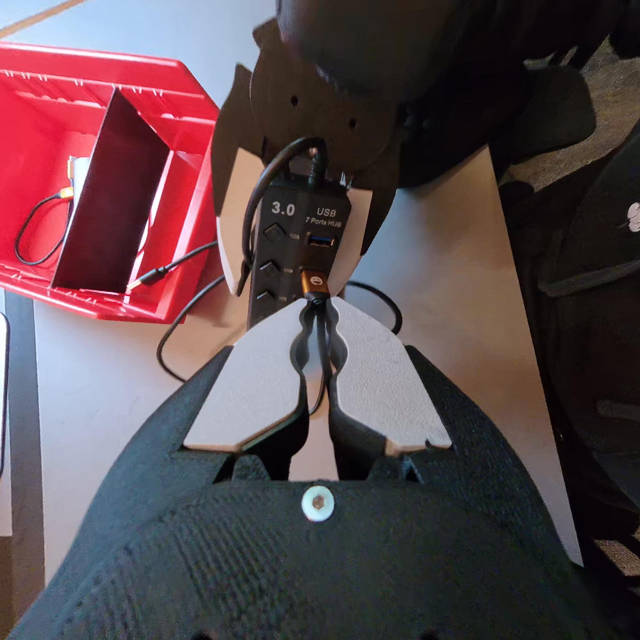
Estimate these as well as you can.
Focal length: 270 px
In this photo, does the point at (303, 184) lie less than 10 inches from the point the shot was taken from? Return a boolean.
true
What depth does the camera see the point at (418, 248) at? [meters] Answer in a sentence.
The distance between the lens and the point at (418, 248) is 0.268 meters.
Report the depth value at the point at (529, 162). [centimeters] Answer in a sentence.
In this image, the depth of the point at (529, 162) is roughly 91.9 centimeters.
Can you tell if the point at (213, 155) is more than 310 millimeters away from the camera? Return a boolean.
false
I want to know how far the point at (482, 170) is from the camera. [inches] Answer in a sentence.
The point at (482, 170) lies at roughly 10.3 inches from the camera.
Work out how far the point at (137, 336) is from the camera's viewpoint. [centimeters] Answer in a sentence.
The point at (137, 336) appears at a camera distance of 31.9 centimeters.
